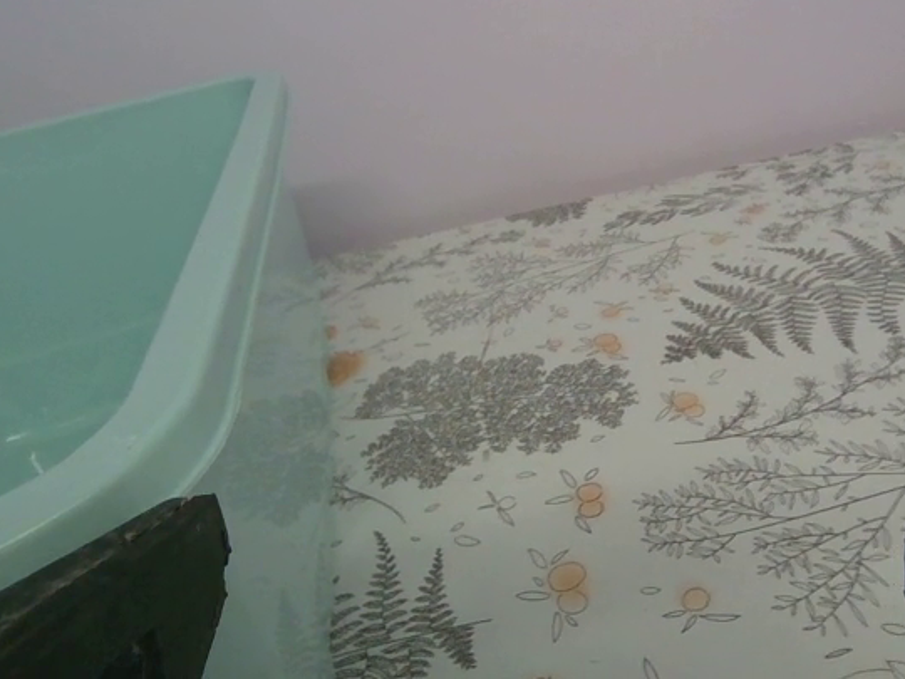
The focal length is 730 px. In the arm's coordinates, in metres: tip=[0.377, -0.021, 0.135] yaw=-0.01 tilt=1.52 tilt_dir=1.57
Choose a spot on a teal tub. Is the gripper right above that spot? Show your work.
Teal tub: at (49, 247)
Where the gripper would land: below the image
Gap right in the image ≈ -0.238 m
Gap up in the image ≈ 0.224 m
Image right, in the arm's axes = (cos(yaw), sin(yaw)) = (cos(-0.01), sin(-0.01)) = (1.000, -0.010)
Image up, in the arm's axes = (-sin(yaw), cos(yaw)) = (0.010, 1.000)
Move = gap right * image right + gap up * image up = -0.238 * (1.000, -0.010) + 0.224 * (0.010, 1.000) = (-0.236, 0.226) m
Goal = tip + move = (0.377, -0.021) + (-0.236, 0.226) = (0.141, 0.205) m
Distance to move = sqrt((-0.236)^2 + 0.226^2) = 0.327 m
Lined up (within 0.02 m)? 0.327 >= 0.02, so no
